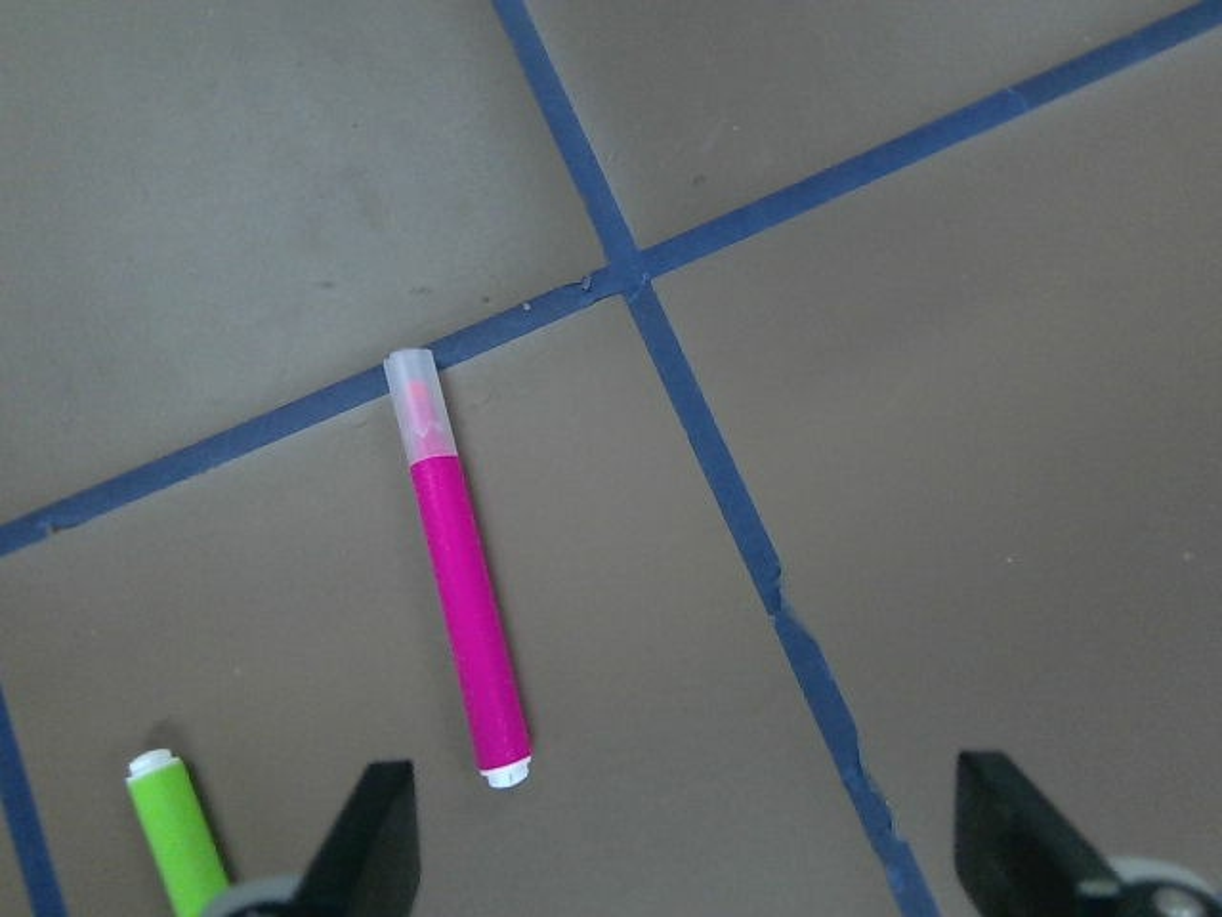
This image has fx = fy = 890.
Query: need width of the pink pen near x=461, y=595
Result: 0.6 inches
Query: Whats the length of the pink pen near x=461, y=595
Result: 5.3 inches
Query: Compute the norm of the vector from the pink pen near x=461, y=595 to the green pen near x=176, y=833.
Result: 4.2 inches
